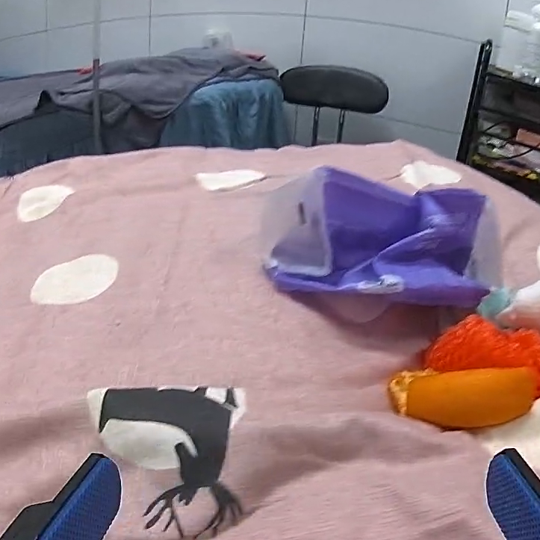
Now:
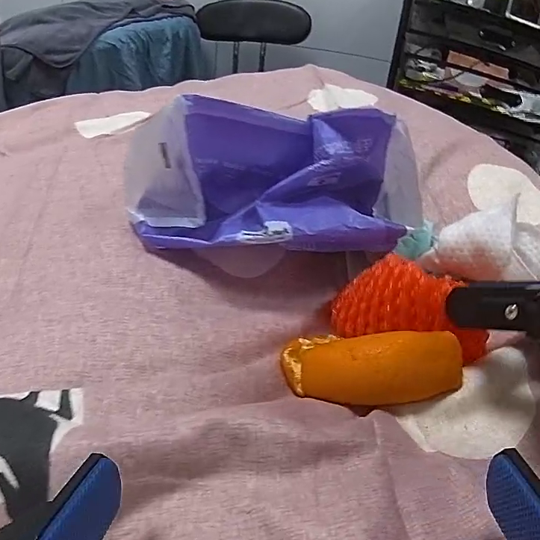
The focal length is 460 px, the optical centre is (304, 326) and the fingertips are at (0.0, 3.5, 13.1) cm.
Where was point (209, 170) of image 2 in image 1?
[336, 229]
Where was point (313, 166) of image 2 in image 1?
[420, 233]
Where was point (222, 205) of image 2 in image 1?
[342, 260]
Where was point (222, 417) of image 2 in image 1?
[358, 415]
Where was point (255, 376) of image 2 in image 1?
[370, 397]
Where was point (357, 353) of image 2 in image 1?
[450, 384]
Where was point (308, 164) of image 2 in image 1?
[416, 231]
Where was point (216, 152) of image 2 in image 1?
[343, 215]
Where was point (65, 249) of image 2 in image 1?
[203, 282]
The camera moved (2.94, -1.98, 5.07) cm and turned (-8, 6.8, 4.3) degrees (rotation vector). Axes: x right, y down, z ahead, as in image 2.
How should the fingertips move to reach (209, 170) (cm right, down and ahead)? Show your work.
In image 1: (336, 229)
Lens distortion: too large to triangulate
Depth by eye ≈ 21.6 cm
Right of the camera ≈ -4.7 cm
Down from the camera ≈ -7.7 cm
From the fingertips = (right, down, depth) - fingertips = (-4.7, -7.7, 21.6) - (0.0, 3.5, 13.1) = (-4.7, -11.2, 8.5) cm
If I closed now, would that point be between the fingertips? no
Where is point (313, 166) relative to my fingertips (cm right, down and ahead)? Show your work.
In image 1: (420, 233)
Lens distortion: too large to triangulate
Depth by eye ≈ 21.9 cm
Right of the camera ≈ 0.4 cm
Down from the camera ≈ -7.9 cm
From the fingertips = (right, down, depth) - fingertips = (0.4, -7.9, 21.9) - (0.0, 3.5, 13.1) = (0.4, -11.4, 8.8) cm
If I closed now, would that point be between the fingertips? no
